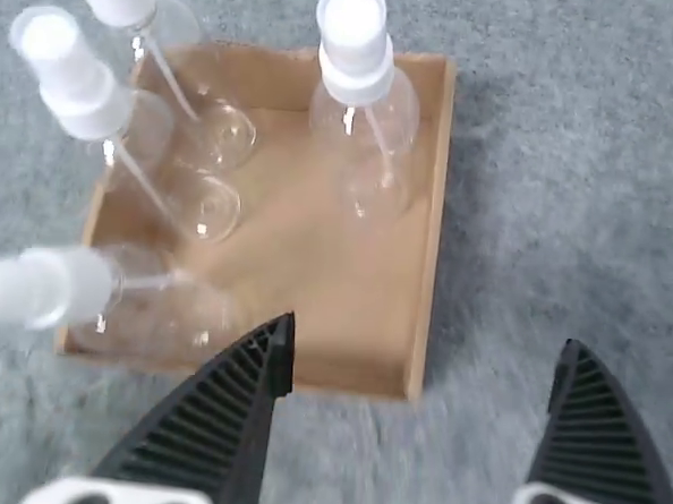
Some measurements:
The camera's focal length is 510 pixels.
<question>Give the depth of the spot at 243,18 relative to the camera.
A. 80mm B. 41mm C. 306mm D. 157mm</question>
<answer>C</answer>
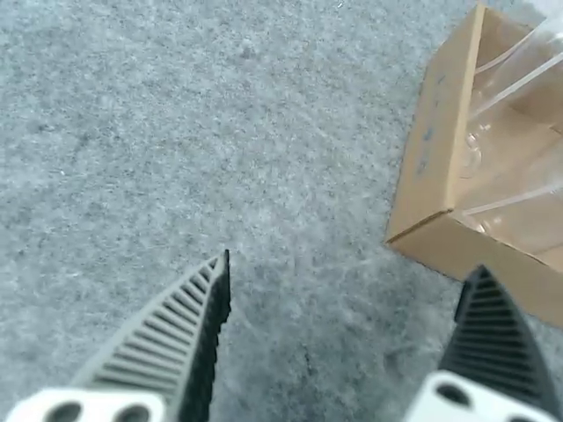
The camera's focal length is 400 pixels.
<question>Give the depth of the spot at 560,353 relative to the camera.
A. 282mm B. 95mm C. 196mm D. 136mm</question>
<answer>C</answer>
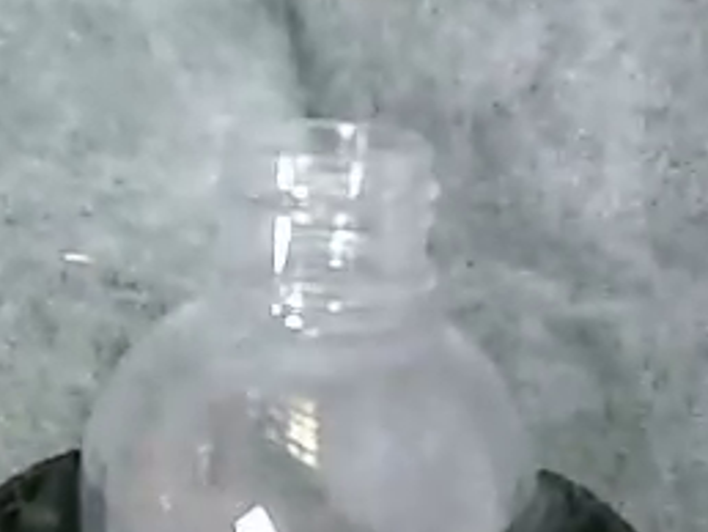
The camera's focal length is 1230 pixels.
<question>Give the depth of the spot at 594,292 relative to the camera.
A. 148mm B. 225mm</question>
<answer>A</answer>
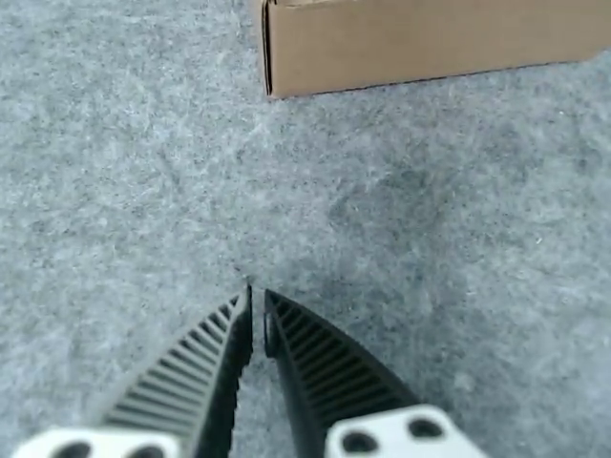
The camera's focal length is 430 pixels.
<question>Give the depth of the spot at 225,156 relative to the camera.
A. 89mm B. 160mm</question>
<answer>B</answer>
